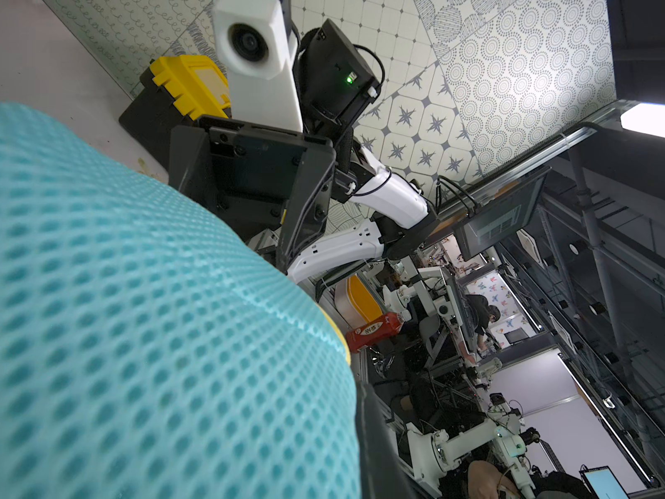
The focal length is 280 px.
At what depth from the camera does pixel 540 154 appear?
671 millimetres

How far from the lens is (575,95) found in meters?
0.62

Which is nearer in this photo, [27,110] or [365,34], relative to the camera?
[27,110]

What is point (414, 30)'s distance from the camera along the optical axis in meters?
0.58

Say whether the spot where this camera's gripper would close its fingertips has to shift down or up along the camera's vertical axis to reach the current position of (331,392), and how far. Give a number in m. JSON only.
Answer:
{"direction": "up", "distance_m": 0.017}

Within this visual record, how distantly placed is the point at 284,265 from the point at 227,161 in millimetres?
89

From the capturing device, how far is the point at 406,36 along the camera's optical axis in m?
0.59

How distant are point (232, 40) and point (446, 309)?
0.77m

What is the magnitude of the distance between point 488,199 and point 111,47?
97.6cm

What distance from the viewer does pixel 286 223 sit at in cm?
16.3

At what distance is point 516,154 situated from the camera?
27.61 inches

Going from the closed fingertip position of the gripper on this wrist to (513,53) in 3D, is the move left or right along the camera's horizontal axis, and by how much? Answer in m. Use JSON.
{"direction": "right", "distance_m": 0.395}

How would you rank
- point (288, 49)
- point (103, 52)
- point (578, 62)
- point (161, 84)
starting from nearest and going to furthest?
point (288, 49) → point (161, 84) → point (578, 62) → point (103, 52)

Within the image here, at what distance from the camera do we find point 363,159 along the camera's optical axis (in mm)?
365

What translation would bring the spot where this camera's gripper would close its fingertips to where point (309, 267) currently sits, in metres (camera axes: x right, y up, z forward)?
(-0.046, 0.019, 0.419)

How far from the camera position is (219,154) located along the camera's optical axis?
7.84 inches

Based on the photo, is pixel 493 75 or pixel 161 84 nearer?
pixel 161 84

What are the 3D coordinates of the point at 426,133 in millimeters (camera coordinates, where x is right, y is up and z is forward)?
(240, 276, 690)

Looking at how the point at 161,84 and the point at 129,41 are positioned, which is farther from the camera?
the point at 129,41

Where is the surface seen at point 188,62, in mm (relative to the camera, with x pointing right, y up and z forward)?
(-265, 326, 531)

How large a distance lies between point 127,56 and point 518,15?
2.831ft

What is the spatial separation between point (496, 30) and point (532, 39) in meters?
0.08

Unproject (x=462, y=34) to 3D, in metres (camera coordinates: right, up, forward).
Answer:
(0.282, 0.435, 0.579)

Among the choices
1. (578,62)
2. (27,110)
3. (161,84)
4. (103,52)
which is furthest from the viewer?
(103,52)

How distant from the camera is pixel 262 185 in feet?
0.70

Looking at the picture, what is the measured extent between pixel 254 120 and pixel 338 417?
0.644ft

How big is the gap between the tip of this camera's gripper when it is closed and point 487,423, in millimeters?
971
